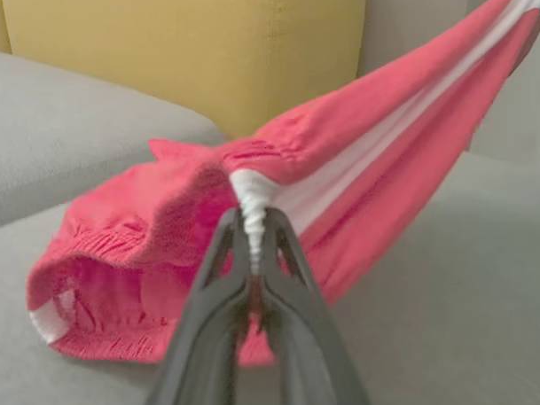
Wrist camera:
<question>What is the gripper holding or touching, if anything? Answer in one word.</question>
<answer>Clothing</answer>
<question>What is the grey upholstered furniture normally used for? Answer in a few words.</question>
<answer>Sitting on</answer>
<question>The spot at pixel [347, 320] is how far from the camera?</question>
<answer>24.9 centimeters</answer>
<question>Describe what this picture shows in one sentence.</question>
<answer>A dark gripper pinches a pinkish-red garment with a white stripe, which is stretched up towards the top right above a grey upholstered surface, with a yellow cushioned piece behind it.</answer>
